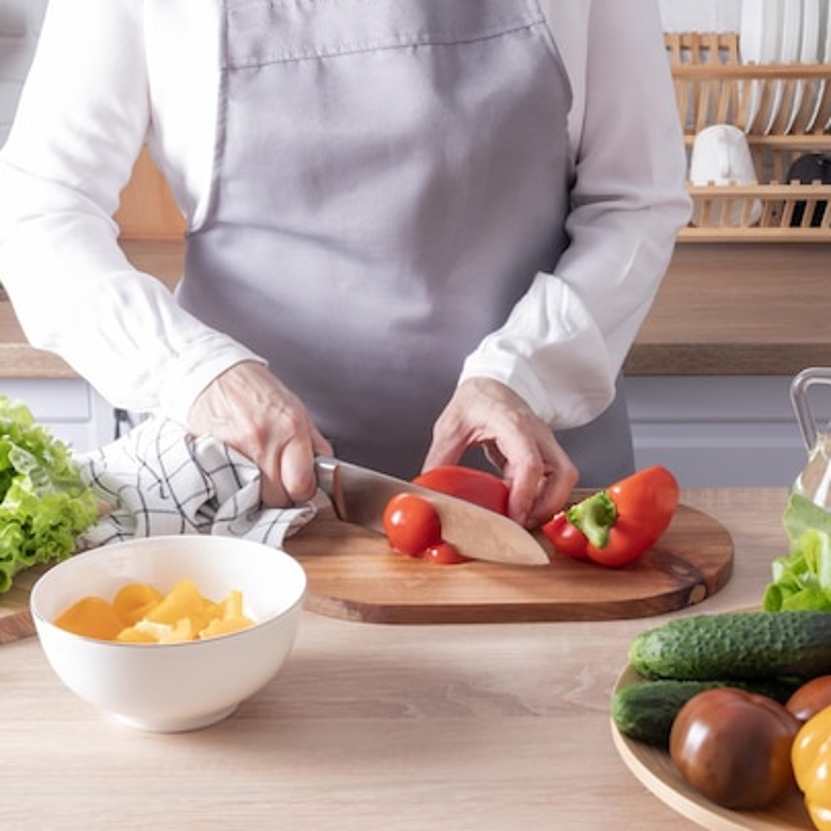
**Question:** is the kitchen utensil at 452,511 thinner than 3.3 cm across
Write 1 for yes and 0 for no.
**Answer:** 0

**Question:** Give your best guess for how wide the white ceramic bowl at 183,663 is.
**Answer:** 17 cm

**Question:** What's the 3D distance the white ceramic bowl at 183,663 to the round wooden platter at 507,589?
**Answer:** 34 cm

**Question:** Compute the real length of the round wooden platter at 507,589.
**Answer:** 32 cm

